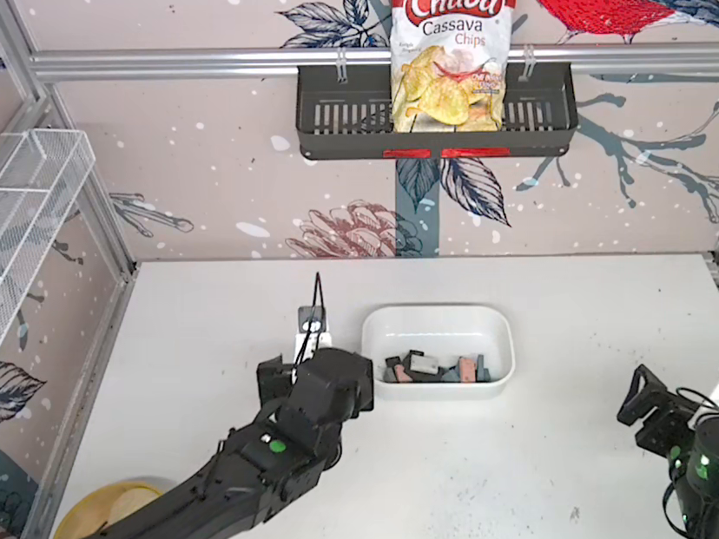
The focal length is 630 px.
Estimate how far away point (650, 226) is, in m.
1.235
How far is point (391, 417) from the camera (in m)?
0.995
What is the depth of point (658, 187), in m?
1.182
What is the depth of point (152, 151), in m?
1.099
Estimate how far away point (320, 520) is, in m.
0.901
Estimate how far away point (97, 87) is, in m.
0.999
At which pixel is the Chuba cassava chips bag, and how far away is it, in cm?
(450, 8), 86.5 cm
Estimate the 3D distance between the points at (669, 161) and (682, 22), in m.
0.266
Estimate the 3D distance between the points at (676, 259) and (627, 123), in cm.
31.4
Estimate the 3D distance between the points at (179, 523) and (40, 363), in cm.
64.2
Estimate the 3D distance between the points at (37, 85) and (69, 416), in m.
0.532
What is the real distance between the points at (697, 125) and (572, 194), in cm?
23.6
